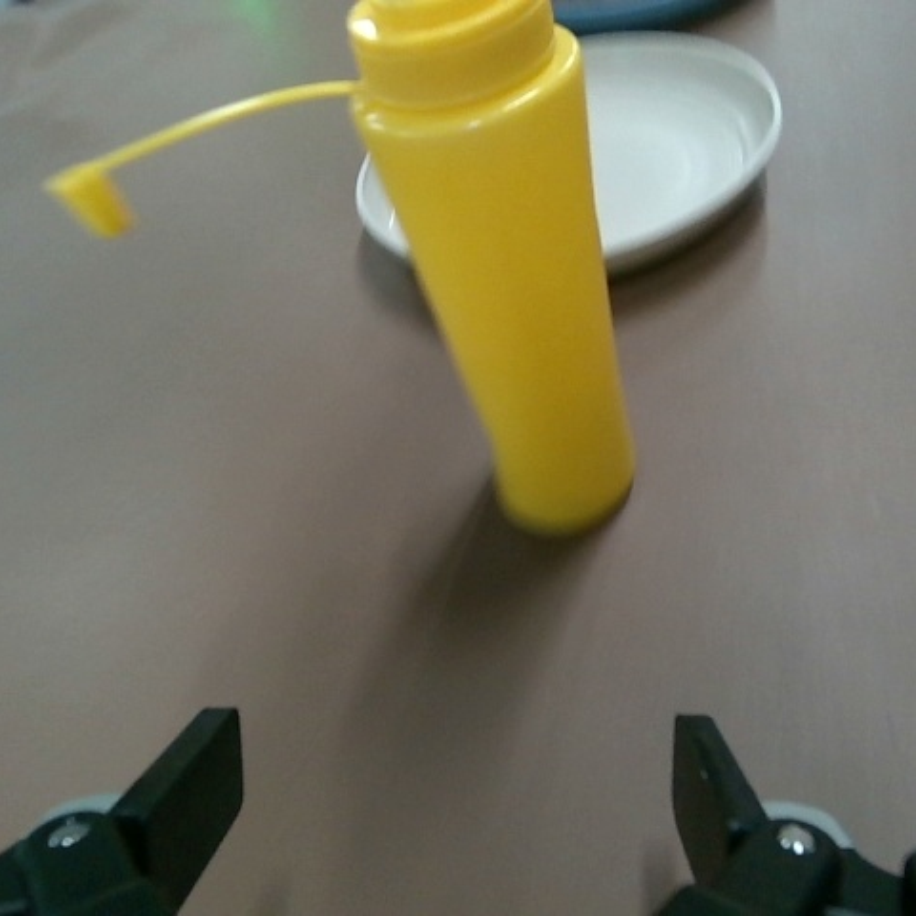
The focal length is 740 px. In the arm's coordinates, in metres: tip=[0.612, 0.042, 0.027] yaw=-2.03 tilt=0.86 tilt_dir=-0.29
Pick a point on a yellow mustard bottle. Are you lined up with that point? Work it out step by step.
Yellow mustard bottle: pixel (466, 100)
Going straight down, the gripper lands at: (489, 769)
Offset right in the image ≈ 0.025 m, ignoring height (the point only appears left of the landing spot because of the viewpoint)
Offset up in the image ≈ 0.074 m
Image right, in the arm's axes = (cos(yaw), sin(yaw)) = (cos(-2.03), sin(-2.03)) = (-0.443, -0.896)
Image up, in the arm's axes = (-sin(yaw), cos(yaw)) = (0.896, -0.443)
Move = offset right · image right + offset up · image up = 0.025 · (-0.443, -0.896) + 0.074 · (0.896, -0.443) = (0.055, -0.055) m
New position = tip + move = (0.612, 0.042) + (0.055, -0.055) = (0.667, -0.013) m
Length of the move = √(0.055² + (-0.055)²) = 0.078 m
Lined up (within 0.02 m)? 0.078 ≥ 0.02, so no
